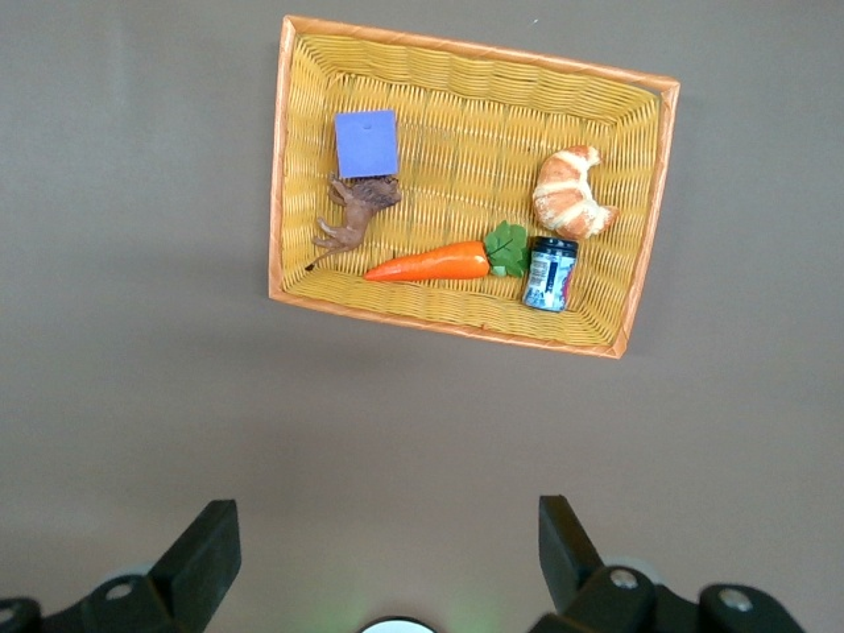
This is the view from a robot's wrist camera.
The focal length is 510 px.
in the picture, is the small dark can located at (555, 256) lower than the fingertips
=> No.
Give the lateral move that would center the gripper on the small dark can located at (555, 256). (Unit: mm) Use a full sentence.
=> Measured sideways from the fingers, the position of the small dark can located at (555, 256) is 155 millimeters right.
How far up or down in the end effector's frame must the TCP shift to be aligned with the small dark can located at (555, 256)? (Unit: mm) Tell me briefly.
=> Shift 81 millimeters up.
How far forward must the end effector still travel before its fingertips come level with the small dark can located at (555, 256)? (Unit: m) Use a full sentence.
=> Along the gripper's pointing direction, the small dark can located at (555, 256) lies ahead of the fingertips by 0.394 meters.
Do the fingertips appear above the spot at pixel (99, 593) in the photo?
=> Yes.
